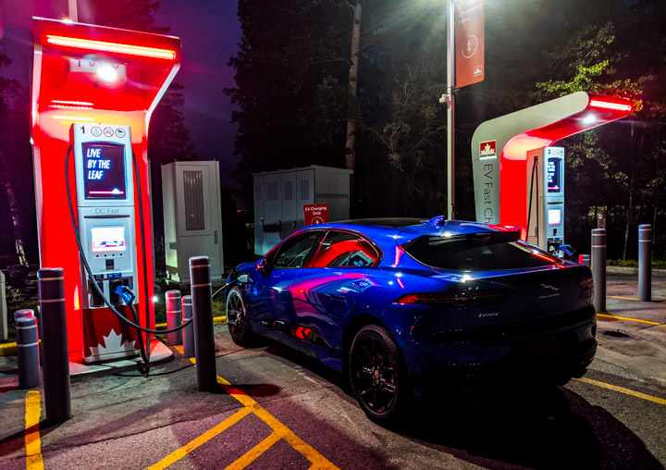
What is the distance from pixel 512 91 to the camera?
53.2 feet

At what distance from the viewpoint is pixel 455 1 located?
10.3 metres

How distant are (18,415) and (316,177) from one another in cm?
1023

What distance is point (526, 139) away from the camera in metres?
8.79

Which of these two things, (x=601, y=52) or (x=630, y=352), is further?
(x=601, y=52)

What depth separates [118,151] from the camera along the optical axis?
548 centimetres

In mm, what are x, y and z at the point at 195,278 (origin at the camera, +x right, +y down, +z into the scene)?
(-1268, 406, 4422)

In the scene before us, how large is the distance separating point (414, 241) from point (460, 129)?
15.0 metres

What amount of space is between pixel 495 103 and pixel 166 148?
69.1ft

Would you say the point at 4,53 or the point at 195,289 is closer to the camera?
the point at 195,289

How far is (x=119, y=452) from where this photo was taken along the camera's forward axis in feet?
11.1

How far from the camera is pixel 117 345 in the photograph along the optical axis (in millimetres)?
5516

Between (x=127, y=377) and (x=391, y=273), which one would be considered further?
(x=127, y=377)

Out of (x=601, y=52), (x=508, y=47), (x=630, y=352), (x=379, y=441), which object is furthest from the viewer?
(x=508, y=47)

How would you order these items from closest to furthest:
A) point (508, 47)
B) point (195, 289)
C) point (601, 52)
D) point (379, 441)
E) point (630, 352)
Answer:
1. point (379, 441)
2. point (195, 289)
3. point (630, 352)
4. point (601, 52)
5. point (508, 47)

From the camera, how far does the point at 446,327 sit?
328cm

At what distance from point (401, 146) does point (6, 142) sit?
19811mm

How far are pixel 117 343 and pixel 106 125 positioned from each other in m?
2.49

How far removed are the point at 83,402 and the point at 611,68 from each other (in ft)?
51.7

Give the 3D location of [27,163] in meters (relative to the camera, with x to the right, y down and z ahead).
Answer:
(-16.58, -3.89, 25.98)

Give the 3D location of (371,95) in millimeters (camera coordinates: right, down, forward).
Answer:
(1751, -6351, 21859)

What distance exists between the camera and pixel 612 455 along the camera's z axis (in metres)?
3.17

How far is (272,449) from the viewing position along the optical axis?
3383 millimetres
